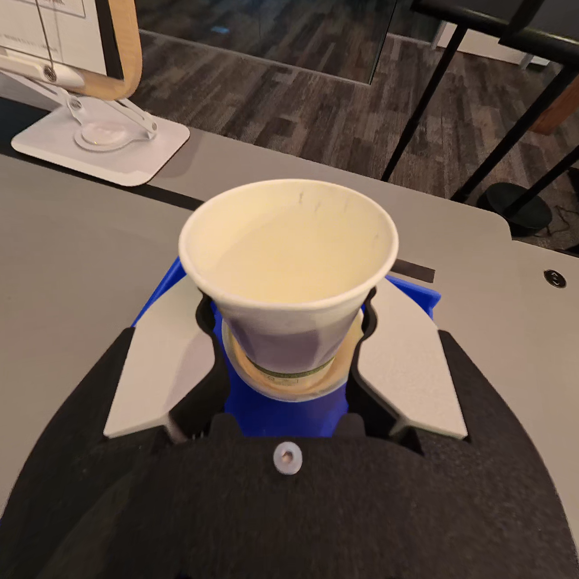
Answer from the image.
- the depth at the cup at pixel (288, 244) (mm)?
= 143
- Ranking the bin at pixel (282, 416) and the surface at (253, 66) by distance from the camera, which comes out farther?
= surface at (253, 66)
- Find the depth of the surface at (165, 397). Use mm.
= 63
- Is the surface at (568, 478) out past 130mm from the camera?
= yep
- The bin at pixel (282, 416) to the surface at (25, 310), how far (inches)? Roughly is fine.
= 12
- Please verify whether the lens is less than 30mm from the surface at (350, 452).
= nope
